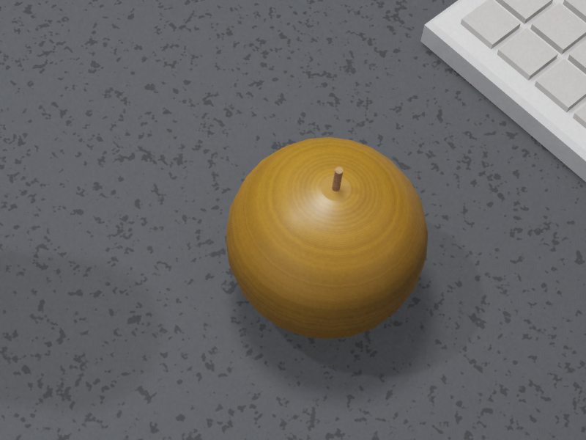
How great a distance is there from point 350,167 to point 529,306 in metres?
0.092

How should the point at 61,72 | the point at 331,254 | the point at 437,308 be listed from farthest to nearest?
the point at 61,72
the point at 437,308
the point at 331,254

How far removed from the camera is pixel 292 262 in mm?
429

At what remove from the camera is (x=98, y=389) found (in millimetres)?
458

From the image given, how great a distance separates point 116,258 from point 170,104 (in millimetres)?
68

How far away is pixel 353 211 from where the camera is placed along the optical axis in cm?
43.0

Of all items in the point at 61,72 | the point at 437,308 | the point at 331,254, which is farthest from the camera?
the point at 61,72

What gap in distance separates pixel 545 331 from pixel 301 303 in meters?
0.097

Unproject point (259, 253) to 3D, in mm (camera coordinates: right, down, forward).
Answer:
(-10, 10, 435)

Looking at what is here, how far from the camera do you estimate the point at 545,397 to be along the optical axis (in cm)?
46.8

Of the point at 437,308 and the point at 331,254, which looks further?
the point at 437,308

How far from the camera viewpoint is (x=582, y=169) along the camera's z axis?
0.509 metres

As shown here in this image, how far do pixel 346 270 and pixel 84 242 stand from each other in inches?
4.19

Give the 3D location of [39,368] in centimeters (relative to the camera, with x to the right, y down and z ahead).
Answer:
(-8.3, 4.9, 46.1)

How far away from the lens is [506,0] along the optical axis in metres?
0.535

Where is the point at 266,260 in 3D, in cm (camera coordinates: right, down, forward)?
(-0.8, 1.3, 43.3)

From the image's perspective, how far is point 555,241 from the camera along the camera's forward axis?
1.642ft

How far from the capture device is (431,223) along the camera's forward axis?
0.501 m

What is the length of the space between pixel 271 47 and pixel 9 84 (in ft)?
0.328

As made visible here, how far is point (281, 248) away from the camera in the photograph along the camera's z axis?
43.0cm

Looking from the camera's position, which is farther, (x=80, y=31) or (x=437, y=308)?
(x=80, y=31)

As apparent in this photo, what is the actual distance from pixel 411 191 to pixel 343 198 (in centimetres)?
2.8

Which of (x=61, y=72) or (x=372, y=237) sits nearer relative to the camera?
(x=372, y=237)
